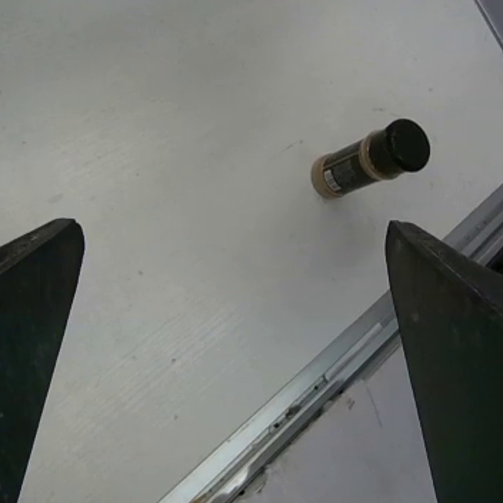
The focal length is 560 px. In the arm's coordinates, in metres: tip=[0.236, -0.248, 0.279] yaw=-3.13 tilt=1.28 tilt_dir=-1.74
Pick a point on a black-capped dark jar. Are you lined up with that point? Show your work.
Black-capped dark jar: at (393, 150)
Where the gripper would land if lowered vertically: (46, 313)
Gap right in the picture ≈ 0.206 m
Gap up in the picture ≈ 0.115 m
Picture right, in the arm's axes = (cos(yaw), sin(yaw)) = (cos(-3.13), sin(-3.13)) = (-1.000, -0.012)
Picture up, in the arm's axes = (-sin(yaw), cos(yaw)) = (0.012, -1.000)
Move = gap right · picture right + gap up · picture up = 0.206 · (-1.000, -0.012) + 0.115 · (0.012, -1.000) = (-0.205, -0.117) m
Goal = tip + move = (0.236, -0.248) + (-0.205, -0.117) = (0.031, -0.365) m
Length of the move = √((-0.205)² + (-0.117)²) = 0.236 m
Lined up (within 0.02 m)? 0.236 ≥ 0.02, so no
